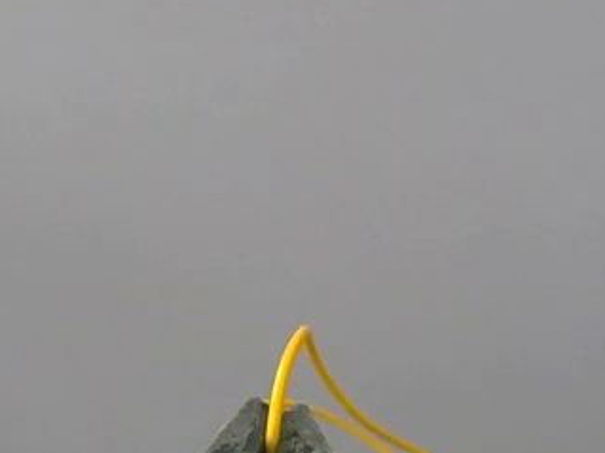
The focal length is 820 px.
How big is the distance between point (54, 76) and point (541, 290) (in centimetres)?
38.4

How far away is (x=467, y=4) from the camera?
0.550 m

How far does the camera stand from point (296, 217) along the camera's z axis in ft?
1.909

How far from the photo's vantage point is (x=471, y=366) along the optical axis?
2.114 feet

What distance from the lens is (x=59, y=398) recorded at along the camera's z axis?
0.604m

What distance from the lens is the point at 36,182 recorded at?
548 millimetres

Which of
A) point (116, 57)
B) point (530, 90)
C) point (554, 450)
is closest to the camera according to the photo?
point (116, 57)

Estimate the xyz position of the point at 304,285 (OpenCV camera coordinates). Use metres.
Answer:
(0.002, 0.044, 0.601)

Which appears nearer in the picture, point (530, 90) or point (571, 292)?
point (530, 90)

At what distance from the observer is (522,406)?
0.663m

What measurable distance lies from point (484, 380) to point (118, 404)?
289 mm

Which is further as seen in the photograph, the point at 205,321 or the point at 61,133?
the point at 205,321

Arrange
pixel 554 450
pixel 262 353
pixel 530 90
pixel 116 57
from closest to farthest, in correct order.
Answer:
pixel 116 57
pixel 530 90
pixel 262 353
pixel 554 450

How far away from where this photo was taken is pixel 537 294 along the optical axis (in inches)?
24.85

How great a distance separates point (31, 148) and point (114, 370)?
0.172 metres

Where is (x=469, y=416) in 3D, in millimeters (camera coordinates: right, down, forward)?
(138, 156, 660)

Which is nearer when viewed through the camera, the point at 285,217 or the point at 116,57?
the point at 116,57

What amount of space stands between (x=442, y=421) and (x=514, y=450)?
0.075 meters

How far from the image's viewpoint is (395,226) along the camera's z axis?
595 millimetres

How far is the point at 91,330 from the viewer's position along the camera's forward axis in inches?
23.17

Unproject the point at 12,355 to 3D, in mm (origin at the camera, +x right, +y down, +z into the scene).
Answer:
(-209, 94, 587)

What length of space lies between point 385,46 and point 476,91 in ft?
0.237

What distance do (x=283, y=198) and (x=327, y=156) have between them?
0.042 metres
